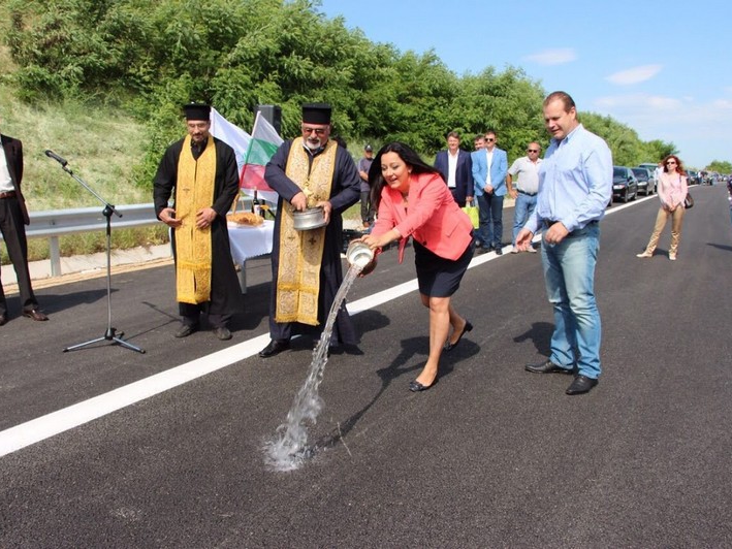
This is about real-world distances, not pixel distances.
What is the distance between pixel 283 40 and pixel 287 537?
19395 millimetres

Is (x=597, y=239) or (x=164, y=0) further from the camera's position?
(x=164, y=0)

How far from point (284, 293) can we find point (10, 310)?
3540 mm

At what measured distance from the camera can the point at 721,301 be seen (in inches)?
319

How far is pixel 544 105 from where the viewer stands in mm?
4590

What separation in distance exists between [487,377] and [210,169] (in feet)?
10.1

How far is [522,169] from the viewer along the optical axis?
453 inches

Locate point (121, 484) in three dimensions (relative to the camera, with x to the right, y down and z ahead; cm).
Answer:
(-126, 108, 325)

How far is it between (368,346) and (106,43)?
1559 cm

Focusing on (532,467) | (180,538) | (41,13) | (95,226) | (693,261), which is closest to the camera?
(180,538)

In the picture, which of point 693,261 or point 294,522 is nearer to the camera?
point 294,522

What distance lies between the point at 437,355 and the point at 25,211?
474 cm

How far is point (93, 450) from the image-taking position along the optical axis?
3607 millimetres

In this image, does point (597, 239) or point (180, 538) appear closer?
point (180, 538)

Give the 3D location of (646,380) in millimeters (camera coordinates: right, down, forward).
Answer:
(2203, 830, 4985)

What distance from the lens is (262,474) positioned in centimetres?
338

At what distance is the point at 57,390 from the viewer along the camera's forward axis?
4.55 m

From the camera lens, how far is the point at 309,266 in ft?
17.8

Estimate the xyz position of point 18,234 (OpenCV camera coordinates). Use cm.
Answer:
(-365, -42, 661)

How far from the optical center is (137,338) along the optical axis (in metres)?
5.87

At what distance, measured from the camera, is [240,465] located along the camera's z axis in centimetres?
346

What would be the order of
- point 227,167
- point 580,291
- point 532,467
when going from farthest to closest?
point 227,167 > point 580,291 > point 532,467

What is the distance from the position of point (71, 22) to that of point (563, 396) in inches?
678
